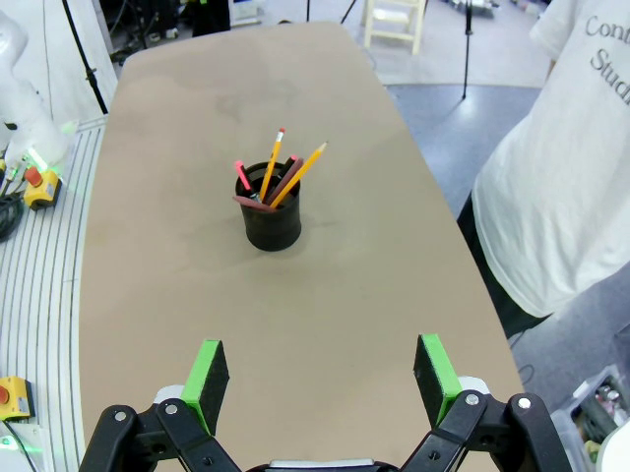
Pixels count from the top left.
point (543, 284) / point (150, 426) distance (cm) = 64.2
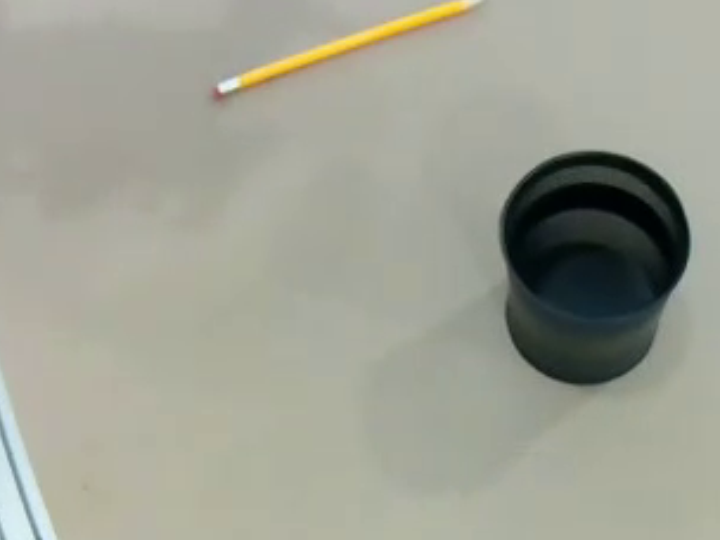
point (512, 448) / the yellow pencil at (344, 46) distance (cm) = 27.7
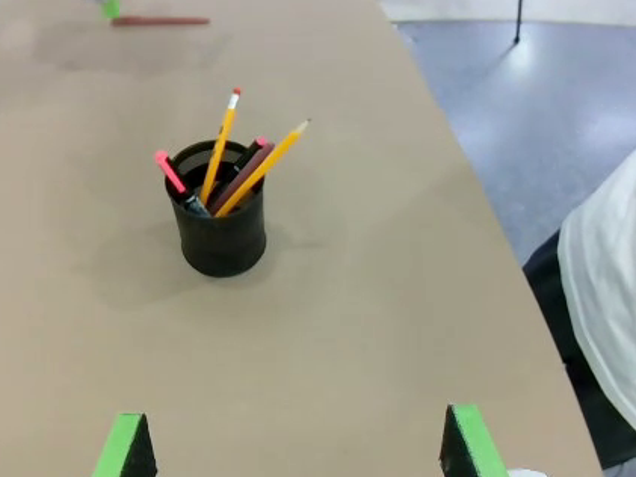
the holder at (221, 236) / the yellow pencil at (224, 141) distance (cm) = 8.0
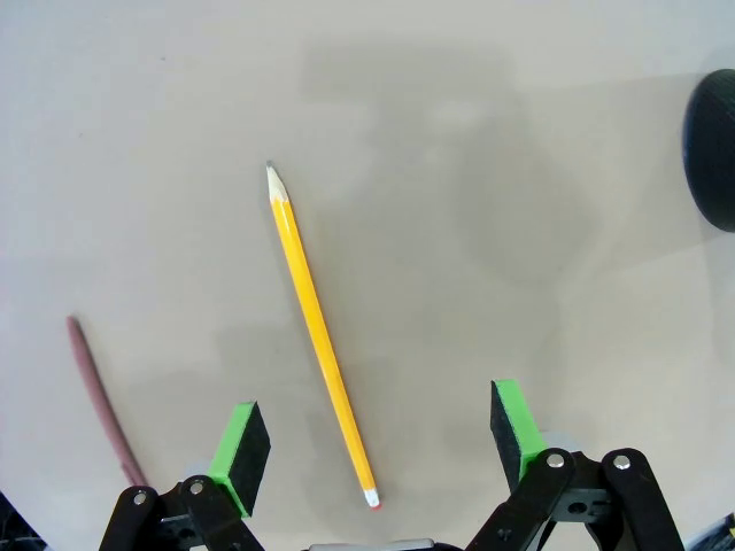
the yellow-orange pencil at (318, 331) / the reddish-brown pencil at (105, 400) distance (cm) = 14.6
